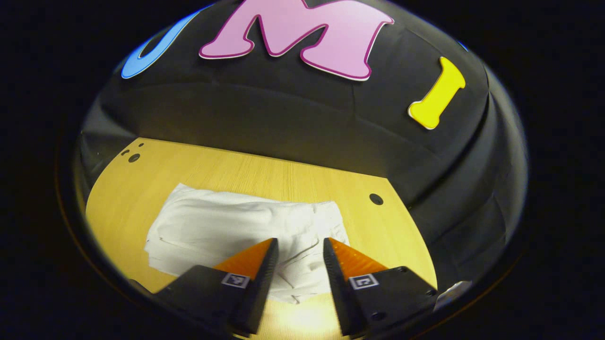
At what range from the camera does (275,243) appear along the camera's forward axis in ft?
0.409

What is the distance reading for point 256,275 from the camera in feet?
0.222

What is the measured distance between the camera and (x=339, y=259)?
92 mm

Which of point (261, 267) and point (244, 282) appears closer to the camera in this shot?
point (244, 282)

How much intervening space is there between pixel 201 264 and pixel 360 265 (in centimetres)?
19.6

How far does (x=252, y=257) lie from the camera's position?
0.302ft

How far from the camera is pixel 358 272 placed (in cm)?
7.1

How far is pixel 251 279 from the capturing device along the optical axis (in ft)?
0.199

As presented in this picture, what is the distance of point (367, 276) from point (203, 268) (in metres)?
0.093

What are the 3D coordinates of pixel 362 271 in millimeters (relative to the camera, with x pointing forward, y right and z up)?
(70, 38, -70)

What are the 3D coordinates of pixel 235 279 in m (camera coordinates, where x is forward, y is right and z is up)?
(0.054, -0.034, -0.063)

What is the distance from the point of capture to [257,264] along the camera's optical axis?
8.2cm

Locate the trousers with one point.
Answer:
[241,233]

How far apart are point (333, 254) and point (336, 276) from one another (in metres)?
0.032

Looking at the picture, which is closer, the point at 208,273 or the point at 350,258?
the point at 208,273

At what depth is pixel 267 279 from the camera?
2.83 inches

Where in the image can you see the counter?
(264, 174)
